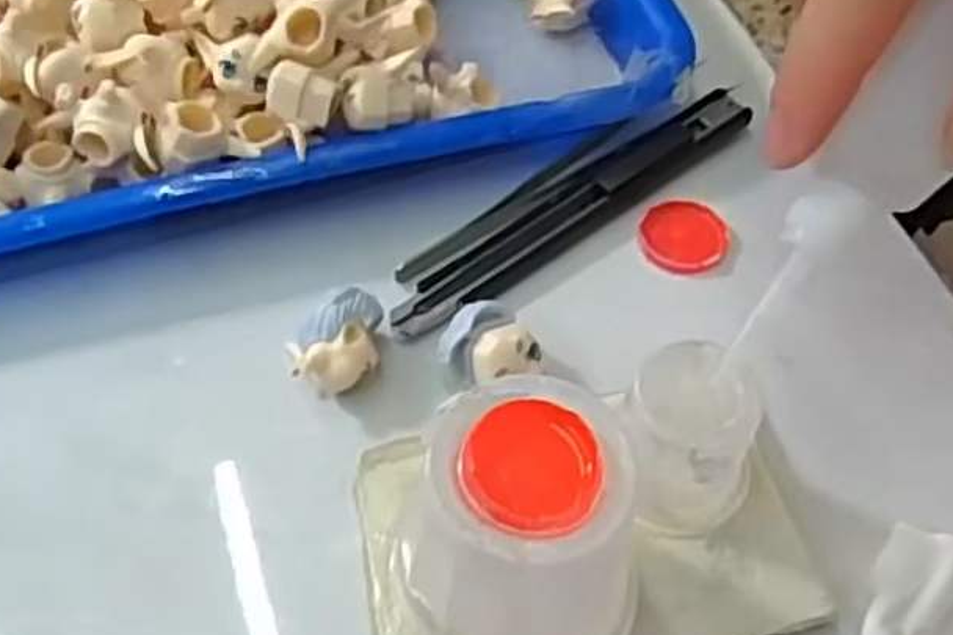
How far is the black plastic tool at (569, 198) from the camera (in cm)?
30.1
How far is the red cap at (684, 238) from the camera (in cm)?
29.7
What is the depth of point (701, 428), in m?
0.22
